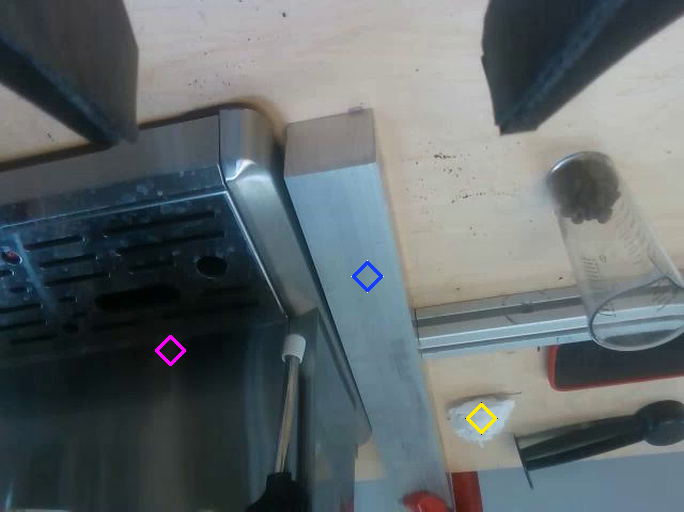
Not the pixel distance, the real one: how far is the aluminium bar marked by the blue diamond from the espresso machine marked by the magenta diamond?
Approx. 0.139 m.
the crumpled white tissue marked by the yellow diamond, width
Approx. 0.051 m.
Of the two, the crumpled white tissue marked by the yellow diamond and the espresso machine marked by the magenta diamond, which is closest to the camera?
The espresso machine.
